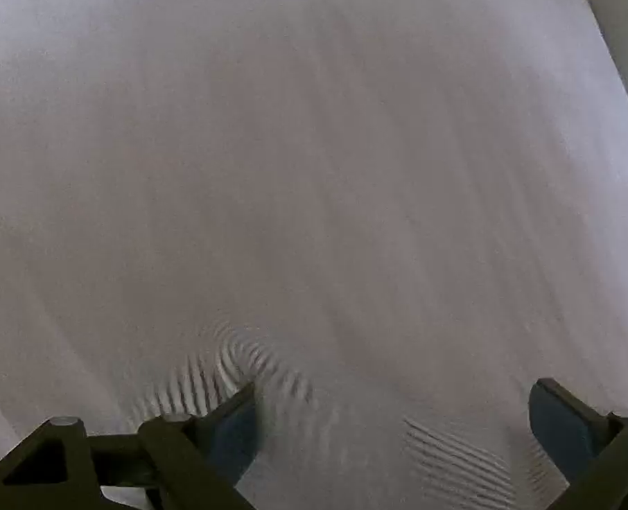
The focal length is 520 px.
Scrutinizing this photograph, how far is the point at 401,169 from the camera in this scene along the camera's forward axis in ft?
1.23

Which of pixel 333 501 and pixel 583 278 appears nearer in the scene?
pixel 333 501

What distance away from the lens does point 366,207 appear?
0.34 m

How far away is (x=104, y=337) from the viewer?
8.47 inches

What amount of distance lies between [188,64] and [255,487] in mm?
242

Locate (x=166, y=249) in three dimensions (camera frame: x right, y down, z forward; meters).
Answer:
(-0.074, -0.003, 0.249)

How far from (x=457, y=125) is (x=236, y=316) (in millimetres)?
298

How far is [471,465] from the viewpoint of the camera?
29.3 cm

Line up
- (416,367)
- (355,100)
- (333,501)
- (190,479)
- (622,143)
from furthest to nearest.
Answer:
(622,143), (355,100), (416,367), (333,501), (190,479)

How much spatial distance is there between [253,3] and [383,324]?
0.25 m

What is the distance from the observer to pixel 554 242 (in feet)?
1.54

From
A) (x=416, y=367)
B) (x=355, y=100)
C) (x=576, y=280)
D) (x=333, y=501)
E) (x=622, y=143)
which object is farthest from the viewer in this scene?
(x=622, y=143)

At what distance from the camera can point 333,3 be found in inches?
15.99

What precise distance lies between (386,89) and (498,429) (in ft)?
0.91

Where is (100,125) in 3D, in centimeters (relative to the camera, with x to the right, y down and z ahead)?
(-11.6, -6.8, 25.1)

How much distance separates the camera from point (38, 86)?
23.5cm

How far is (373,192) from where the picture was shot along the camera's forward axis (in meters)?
0.35

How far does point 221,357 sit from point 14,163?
14.0 cm

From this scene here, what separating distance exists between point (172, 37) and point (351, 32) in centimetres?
17.1

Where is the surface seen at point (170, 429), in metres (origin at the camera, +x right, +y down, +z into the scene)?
(-0.029, 0.034, 0.095)

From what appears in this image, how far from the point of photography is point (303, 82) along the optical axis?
1.155ft

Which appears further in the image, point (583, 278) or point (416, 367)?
point (583, 278)

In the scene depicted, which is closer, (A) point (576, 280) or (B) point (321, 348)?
(B) point (321, 348)
